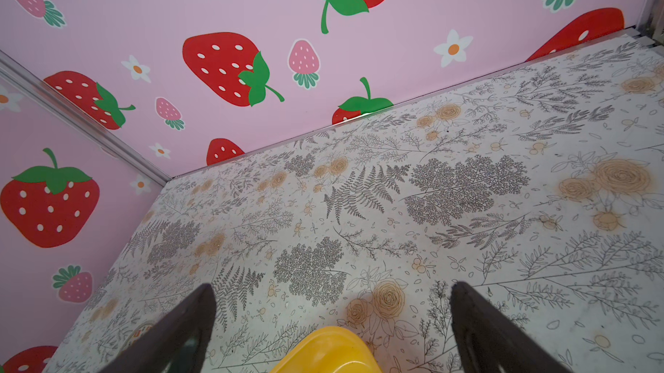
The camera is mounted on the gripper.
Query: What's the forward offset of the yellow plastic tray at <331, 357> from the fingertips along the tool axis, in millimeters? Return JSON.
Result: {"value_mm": 80}
